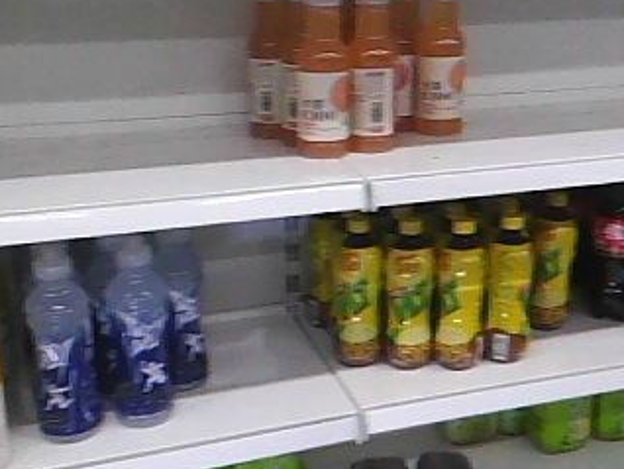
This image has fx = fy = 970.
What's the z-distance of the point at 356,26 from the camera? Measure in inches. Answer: roughly 47.5 in
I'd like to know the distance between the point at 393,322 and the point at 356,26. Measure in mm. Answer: roughly 387 mm
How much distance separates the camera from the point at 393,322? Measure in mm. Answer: roughly 1297 mm
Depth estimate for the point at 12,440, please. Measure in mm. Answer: roughly 1169 mm
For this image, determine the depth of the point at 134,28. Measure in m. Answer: roughly 1.321 m
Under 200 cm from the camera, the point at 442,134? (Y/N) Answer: Y
